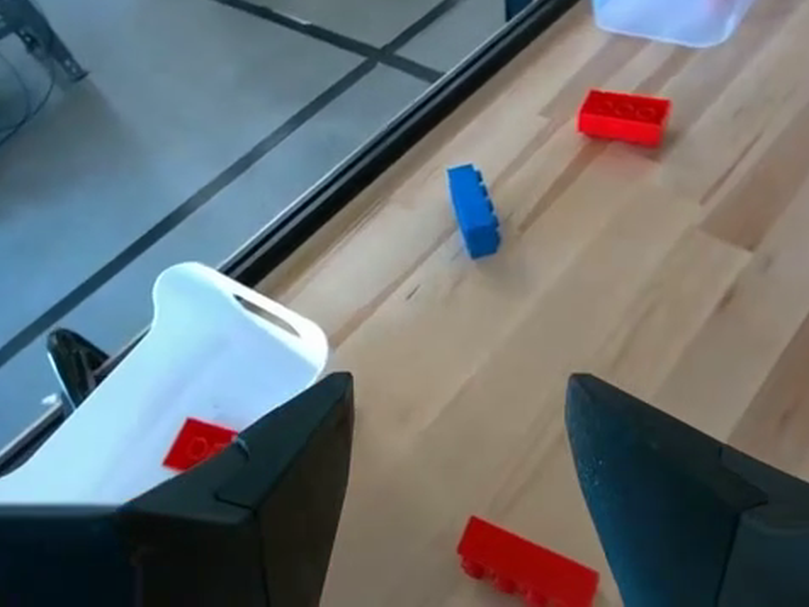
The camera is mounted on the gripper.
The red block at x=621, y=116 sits 42.5 cm from the camera.
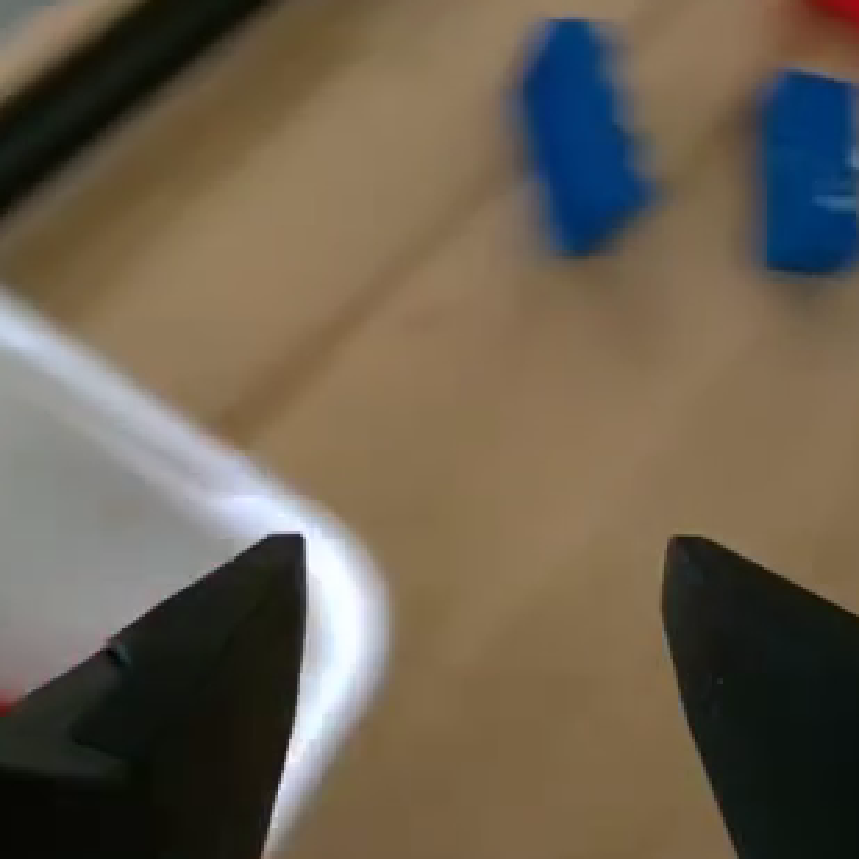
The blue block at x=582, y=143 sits 26.2 cm from the camera.
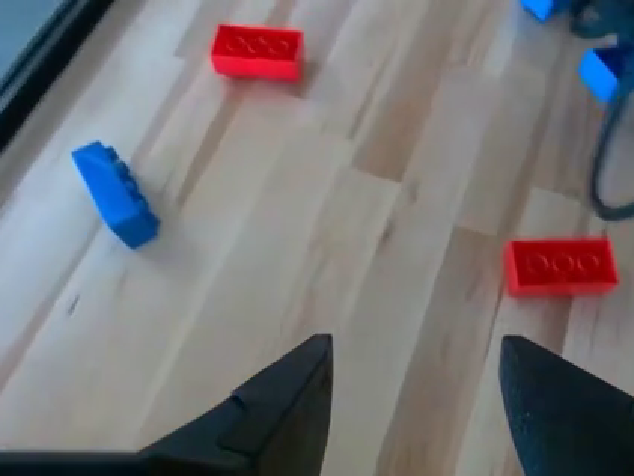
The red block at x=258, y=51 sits 35.6 cm from the camera.
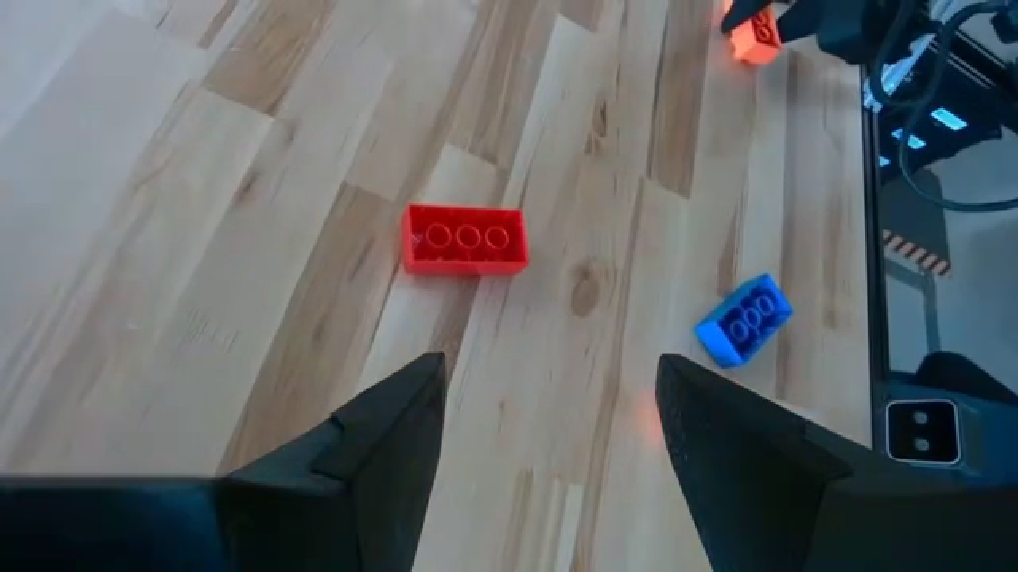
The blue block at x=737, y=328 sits 33.2 cm from the camera.
